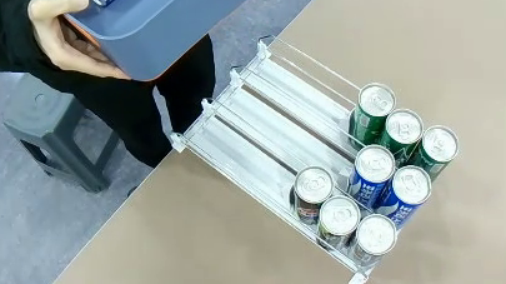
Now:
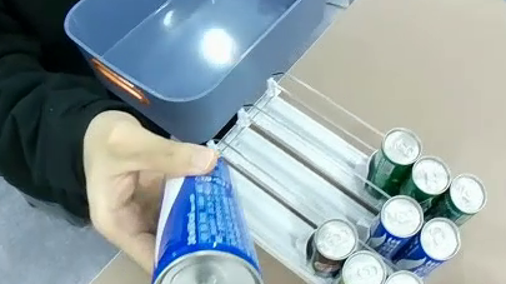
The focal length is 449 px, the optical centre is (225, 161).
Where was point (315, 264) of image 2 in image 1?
[298, 210]
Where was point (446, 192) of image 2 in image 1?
[419, 141]
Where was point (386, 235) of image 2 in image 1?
[361, 182]
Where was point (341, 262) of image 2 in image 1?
[318, 205]
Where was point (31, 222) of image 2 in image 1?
[48, 190]
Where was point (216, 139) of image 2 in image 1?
[210, 98]
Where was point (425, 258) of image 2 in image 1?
[398, 203]
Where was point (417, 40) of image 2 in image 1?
[404, 4]
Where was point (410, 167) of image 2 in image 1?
[384, 118]
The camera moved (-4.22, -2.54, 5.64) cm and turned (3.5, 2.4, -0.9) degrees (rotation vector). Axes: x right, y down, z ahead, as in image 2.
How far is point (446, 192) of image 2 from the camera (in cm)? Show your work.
Match in image 1: (419, 141)
Lens distortion: too large to triangulate
Estimated depth ≈ 51.6 cm
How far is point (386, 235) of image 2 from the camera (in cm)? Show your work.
Match in image 1: (361, 182)
Lens distortion: too large to triangulate
Estimated depth ≈ 50.9 cm
